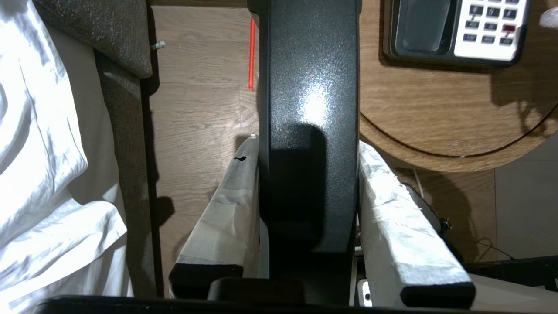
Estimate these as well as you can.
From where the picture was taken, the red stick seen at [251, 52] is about 89.5 centimeters away.
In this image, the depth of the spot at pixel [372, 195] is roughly 9.6 centimeters.
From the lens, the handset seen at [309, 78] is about 10.6 centimeters away.
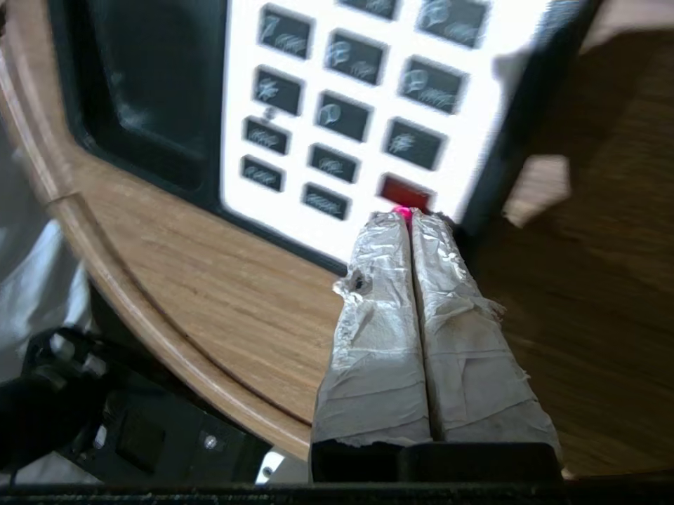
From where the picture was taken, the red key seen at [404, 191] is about 11.5 centimeters away.
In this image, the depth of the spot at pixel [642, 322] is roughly 13.1 centimeters.
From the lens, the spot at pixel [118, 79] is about 14.6 centimeters away.
